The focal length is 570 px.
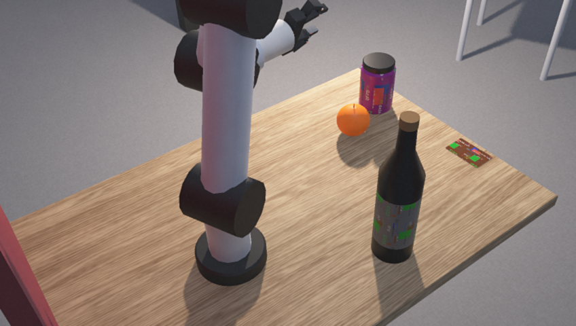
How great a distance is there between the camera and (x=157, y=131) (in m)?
2.348

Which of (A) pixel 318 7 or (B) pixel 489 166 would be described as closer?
(A) pixel 318 7

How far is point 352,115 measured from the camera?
124.8 cm

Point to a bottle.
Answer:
(399,195)

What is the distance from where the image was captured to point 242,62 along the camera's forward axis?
792 millimetres

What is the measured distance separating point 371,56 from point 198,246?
1.981 feet

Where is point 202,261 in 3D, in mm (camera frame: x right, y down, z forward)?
(-149, 171, 995)

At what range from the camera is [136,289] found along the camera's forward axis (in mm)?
996

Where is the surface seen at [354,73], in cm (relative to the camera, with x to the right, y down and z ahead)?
(17.3, -23.3, 148.8)

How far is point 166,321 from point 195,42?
0.461 m

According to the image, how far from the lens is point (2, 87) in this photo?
8.628 ft

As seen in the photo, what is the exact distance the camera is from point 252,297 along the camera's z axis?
3.203ft

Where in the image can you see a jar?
(377, 83)

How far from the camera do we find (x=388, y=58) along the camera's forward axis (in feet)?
4.257

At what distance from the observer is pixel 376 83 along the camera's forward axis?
4.226 feet

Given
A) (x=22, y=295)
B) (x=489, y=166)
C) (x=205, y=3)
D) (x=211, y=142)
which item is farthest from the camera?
(x=489, y=166)

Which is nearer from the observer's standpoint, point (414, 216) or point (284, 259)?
point (414, 216)

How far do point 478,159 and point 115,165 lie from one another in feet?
4.764

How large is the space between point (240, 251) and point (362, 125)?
0.435m

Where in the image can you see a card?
(469, 153)
